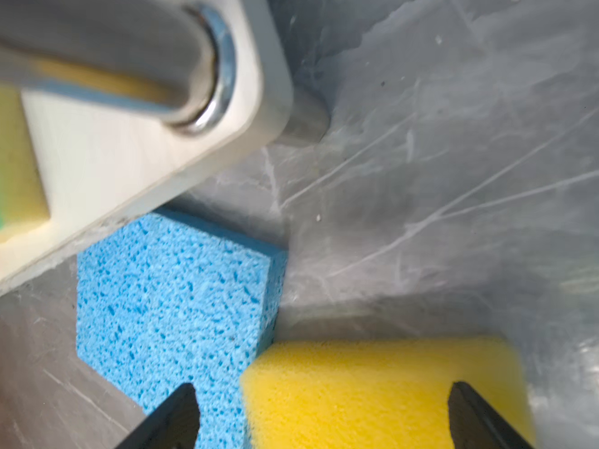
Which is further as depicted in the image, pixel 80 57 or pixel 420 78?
pixel 420 78

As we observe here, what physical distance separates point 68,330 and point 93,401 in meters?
0.06

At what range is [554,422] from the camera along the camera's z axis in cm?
10.4

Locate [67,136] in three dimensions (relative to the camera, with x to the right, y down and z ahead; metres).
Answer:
(-0.077, -0.028, 0.109)

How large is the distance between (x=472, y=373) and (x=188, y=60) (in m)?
0.12

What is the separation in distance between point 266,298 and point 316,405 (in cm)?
4.8

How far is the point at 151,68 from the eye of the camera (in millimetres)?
63

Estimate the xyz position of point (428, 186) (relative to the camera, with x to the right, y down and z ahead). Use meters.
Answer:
(0.051, -0.014, 0.116)

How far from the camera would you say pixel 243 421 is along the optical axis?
0.16 metres

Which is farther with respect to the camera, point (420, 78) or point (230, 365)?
point (230, 365)

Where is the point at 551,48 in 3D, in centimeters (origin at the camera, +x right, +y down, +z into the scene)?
(8.2, -5.4, 9.3)

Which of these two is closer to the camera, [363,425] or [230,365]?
[363,425]

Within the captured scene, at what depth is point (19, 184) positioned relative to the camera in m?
0.12

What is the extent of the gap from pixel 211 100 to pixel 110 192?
0.05 metres

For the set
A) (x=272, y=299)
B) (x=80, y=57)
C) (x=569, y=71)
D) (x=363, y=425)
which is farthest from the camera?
(x=272, y=299)

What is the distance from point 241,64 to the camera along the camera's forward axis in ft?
0.24

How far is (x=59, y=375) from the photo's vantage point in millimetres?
284

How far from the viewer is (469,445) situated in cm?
7.9

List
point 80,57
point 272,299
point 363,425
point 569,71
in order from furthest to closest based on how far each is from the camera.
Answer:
point 272,299 > point 363,425 > point 569,71 > point 80,57

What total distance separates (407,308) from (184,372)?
5.14 inches

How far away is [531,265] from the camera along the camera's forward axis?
0.335ft

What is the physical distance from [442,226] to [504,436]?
67 mm

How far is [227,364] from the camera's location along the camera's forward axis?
162 mm
